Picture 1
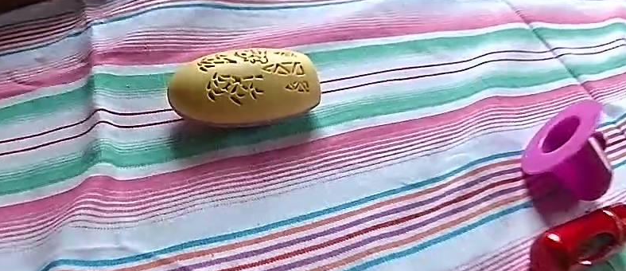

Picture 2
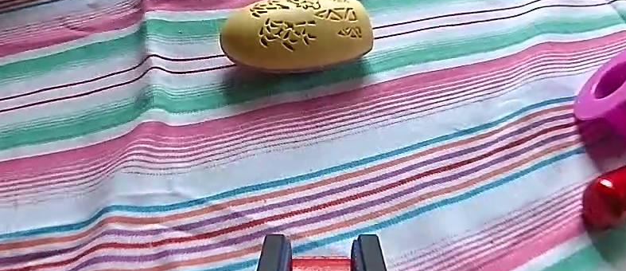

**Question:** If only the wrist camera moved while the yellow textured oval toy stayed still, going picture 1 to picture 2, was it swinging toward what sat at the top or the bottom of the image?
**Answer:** The bottom

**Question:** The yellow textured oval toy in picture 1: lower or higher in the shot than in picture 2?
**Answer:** Lower

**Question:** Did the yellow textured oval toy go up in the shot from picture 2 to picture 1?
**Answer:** No

